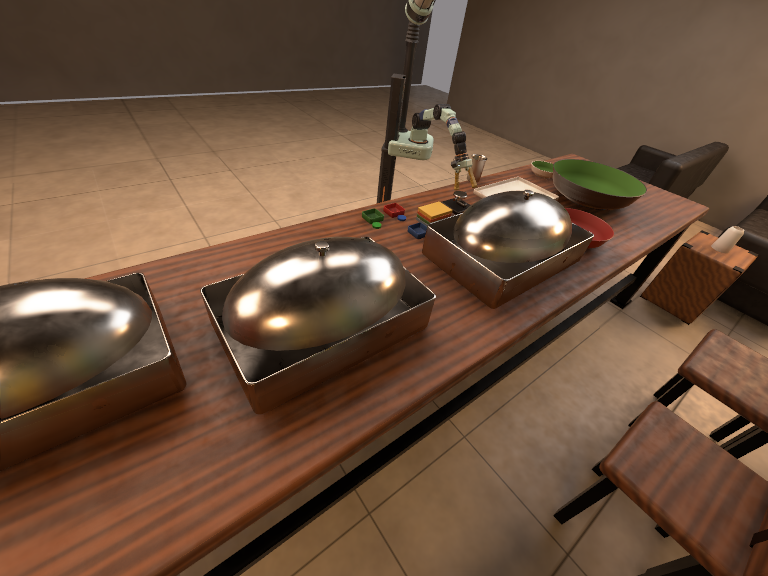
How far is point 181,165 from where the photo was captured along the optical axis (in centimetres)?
345.0

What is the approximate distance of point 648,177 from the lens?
3.59 m

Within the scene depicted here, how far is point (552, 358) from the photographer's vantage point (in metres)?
2.05

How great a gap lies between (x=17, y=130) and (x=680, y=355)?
251.19 inches

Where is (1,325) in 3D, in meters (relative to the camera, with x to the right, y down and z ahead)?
(-0.693, 0.068, 0.618)

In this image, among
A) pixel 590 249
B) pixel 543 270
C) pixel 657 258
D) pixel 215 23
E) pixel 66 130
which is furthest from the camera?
pixel 215 23

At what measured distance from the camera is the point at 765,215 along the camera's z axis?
3.15 metres

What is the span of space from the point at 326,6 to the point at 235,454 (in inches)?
281.89

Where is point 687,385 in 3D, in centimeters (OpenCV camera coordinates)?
(131.7, 42.3, 148.1)

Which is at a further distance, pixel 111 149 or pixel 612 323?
pixel 111 149

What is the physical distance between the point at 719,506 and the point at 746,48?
4168 millimetres

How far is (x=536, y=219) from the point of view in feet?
3.84

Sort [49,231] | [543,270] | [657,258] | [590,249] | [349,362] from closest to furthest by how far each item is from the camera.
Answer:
[349,362] < [543,270] < [590,249] < [657,258] < [49,231]

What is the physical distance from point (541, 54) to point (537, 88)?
38.5 cm

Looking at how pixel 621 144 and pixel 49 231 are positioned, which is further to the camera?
pixel 621 144

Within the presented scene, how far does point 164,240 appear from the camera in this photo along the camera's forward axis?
2.51m

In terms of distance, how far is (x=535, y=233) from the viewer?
45.20 inches

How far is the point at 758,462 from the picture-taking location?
5.526ft

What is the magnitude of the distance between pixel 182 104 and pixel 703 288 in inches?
245.84

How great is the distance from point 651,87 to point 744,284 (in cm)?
247.4

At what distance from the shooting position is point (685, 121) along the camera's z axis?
356.9 centimetres

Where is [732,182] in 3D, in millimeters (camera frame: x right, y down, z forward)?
(3513, -1064, 3441)
